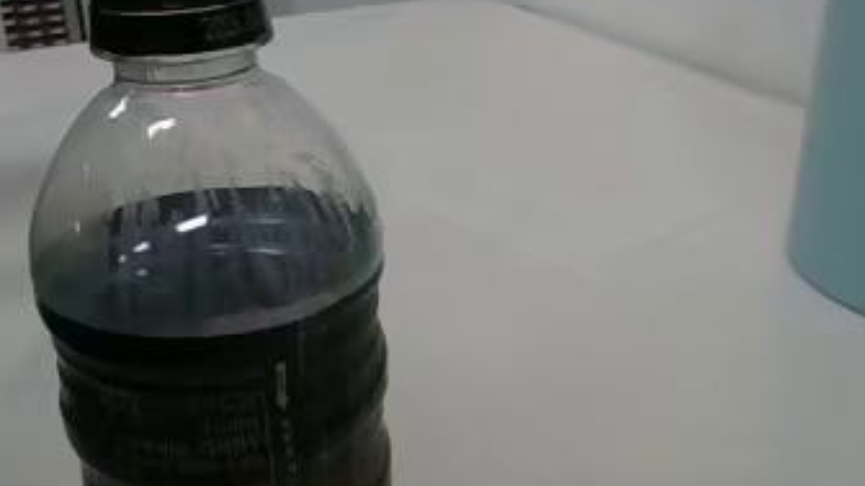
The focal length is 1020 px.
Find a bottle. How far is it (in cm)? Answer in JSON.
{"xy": [207, 279], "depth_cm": 17.1}
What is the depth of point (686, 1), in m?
0.738
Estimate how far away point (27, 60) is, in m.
0.823
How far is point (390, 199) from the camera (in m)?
0.538
